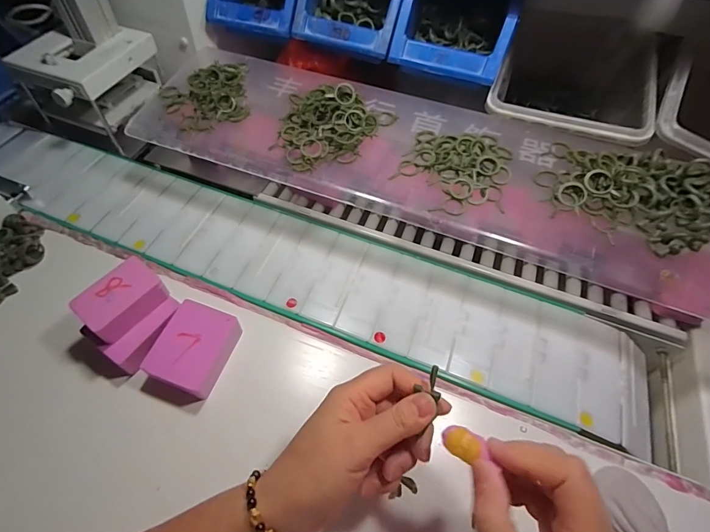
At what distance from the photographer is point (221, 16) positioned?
0.47 metres

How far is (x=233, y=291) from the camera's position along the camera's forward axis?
16.20 inches

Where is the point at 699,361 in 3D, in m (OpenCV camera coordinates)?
(0.332, 0.092, 0.406)

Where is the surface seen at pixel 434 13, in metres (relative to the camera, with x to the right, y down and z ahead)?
(0.095, -0.304, 0.458)

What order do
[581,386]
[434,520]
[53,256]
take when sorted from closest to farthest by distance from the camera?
[434,520], [581,386], [53,256]

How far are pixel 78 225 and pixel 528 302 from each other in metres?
0.51

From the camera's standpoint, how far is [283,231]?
0.45 meters

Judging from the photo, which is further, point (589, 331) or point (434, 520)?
point (589, 331)

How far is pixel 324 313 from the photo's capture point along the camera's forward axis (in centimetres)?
40.2

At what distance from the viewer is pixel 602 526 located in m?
0.20

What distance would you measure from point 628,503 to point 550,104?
1.543ft

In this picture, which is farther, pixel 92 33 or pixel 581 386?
pixel 92 33

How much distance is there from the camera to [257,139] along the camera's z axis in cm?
40.2

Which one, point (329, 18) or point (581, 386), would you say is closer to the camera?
point (581, 386)

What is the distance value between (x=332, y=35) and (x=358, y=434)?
0.43 m

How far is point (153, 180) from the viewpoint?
0.49 meters

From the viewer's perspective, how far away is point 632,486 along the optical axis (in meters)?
0.31

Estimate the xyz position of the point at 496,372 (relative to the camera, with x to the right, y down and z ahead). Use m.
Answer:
(0.130, 0.098, 0.378)

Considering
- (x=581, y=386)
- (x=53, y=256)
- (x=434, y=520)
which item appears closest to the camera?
(x=434, y=520)

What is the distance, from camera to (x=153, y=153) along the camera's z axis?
1.748ft

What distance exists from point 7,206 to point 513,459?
0.55 meters

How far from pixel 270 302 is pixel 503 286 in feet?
0.81

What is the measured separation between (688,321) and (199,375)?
0.47 meters
